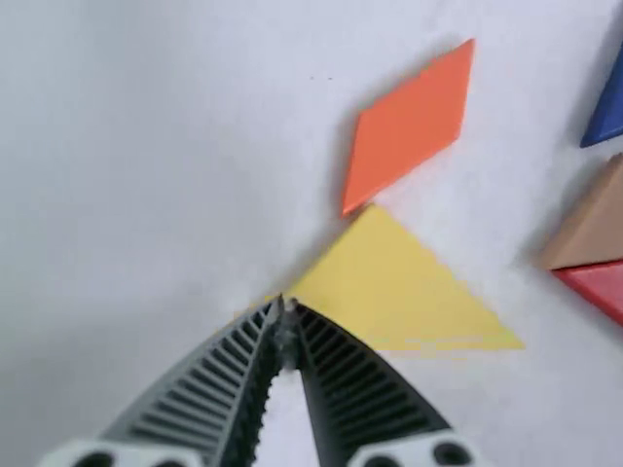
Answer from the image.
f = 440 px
(1) How far from the camera would you say the spot at x=549, y=89 is? Reply in plain English.
Solution: Seen from the camera, the spot at x=549, y=89 lies at a depth of 15.4 centimeters.
(2) Judging from the image, how far is the spot at x=554, y=83 from the spot at x=525, y=323? Reply in plain English.
Solution: Going straight from the spot at x=554, y=83 to the spot at x=525, y=323 covers 8.4 centimeters.
(3) Checking: how far is the spot at x=127, y=164 from the spot at x=549, y=89? Reply in plain English.
Solution: Straight-line distance, the spot at x=127, y=164 to the spot at x=549, y=89: 15.1 centimeters.
(4) What is the true 3D distance from the spot at x=96, y=233 to the spot at x=68, y=288? Reply in plain English.
Solution: Between the spot at x=96, y=233 and the spot at x=68, y=288, the distance is 2.1 centimeters.
